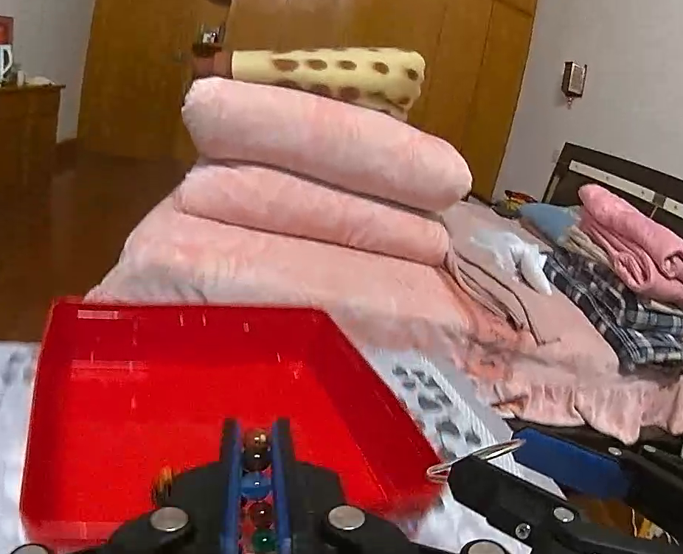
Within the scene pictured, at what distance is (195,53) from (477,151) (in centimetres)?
234.7

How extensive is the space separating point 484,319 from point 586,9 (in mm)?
2878

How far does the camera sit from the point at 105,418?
0.300m

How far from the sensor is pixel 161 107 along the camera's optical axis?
11.046 feet

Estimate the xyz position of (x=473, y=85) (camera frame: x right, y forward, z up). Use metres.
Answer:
(1.072, 3.212, 1.485)

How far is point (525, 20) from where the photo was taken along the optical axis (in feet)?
10.011

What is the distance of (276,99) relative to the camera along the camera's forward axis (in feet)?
2.880

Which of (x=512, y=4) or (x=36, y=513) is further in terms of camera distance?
(x=512, y=4)

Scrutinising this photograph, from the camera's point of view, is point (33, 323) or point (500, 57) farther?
point (500, 57)

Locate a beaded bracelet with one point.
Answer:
(257, 502)

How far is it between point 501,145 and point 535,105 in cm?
46.6

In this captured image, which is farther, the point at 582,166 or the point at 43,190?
the point at 582,166

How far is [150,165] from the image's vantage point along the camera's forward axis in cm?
328.2

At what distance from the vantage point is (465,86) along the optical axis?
3.209 m

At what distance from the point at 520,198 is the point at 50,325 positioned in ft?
8.764

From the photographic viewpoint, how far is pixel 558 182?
261.1 cm

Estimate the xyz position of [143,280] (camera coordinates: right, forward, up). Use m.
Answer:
(-0.341, 0.732, -0.003)

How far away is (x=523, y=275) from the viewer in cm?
116.4
